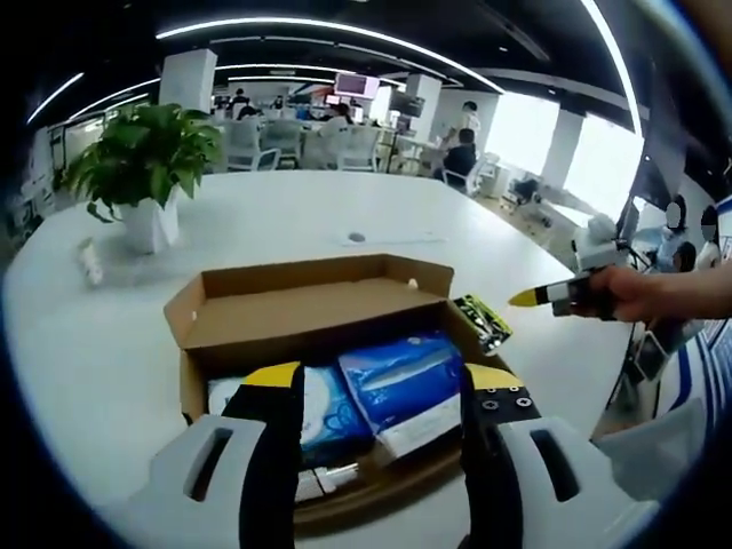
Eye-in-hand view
1. How far does the spot at pixel <256, 341> sit from the spot at pixel <352, 149>? Use feet. No need to be exact.
9 ft.
2. How far does the spot at pixel <344, 357> sit from the spot at pixel <277, 126>? Use feet. No need to be exact.
10 ft.
3. How far does the spot at pixel <525, 128> sit from the spot at pixel <349, 114>? Use feet. No need to be exact.
13 ft.
4. Less than 19 ft from the camera: is that where the spot at pixel <352, 149> is? Write 1 for yes and 0 for no.
1
5. Which is the closer of the two, the spot at pixel <349, 114> or the spot at pixel <344, 357>?
The spot at pixel <344, 357>.
6. Could you estimate how much farther the spot at pixel <438, 105> is from the camera than the spot at pixel <256, 341>? Use feet. No need to be exact.
18 ft.
7. How far is the spot at pixel <525, 128> from me, looking through this camera? Use feet. No need to be exact.
13 ft.
